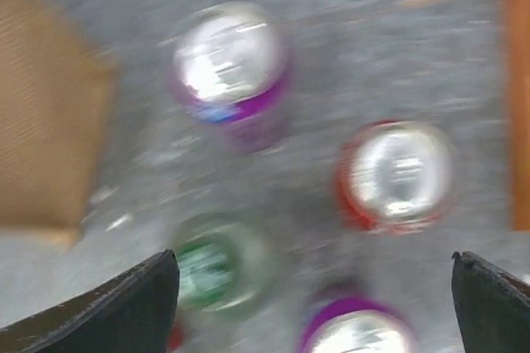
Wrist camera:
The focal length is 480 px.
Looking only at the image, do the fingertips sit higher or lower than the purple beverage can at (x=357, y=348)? higher
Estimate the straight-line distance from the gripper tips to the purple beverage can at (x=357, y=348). 11.0 cm
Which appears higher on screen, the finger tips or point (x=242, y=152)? point (x=242, y=152)
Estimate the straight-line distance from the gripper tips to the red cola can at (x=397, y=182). 11.6 cm
